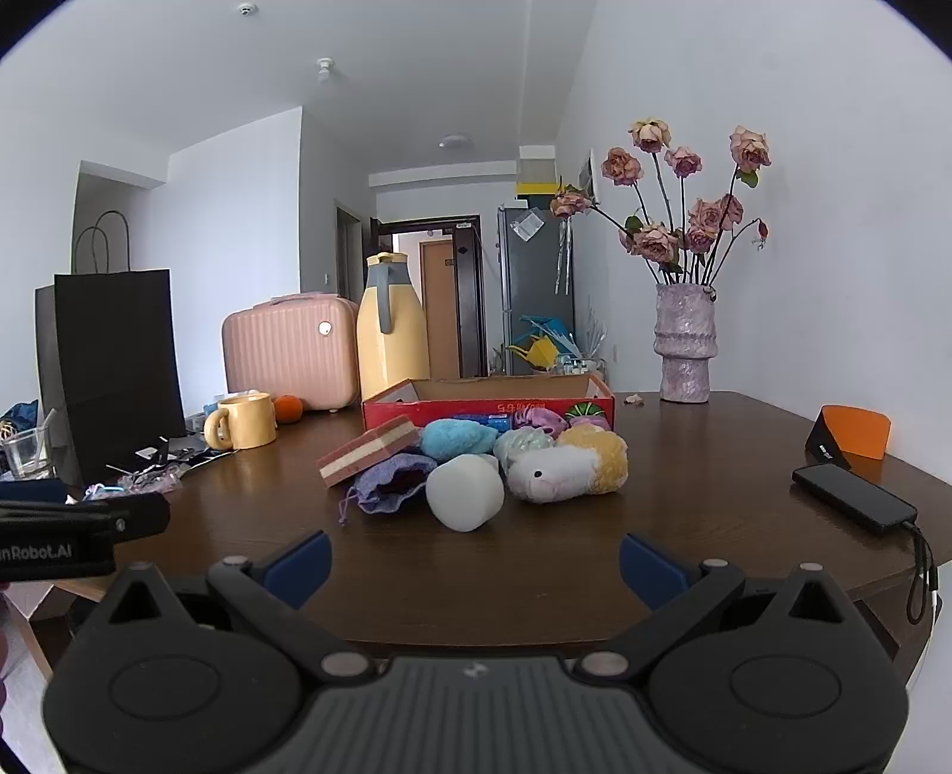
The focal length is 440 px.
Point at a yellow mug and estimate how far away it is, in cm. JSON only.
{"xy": [243, 423], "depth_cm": 63.5}
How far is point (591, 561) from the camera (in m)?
0.306
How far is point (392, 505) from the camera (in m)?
0.380
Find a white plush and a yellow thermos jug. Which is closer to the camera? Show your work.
White plush: pixel (464, 490), depth ~ 35.1 cm
Yellow thermos jug: pixel (391, 323), depth ~ 77.8 cm
Compare the depths: 35.1 < 77.8
Answer: white plush
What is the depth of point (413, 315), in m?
0.809
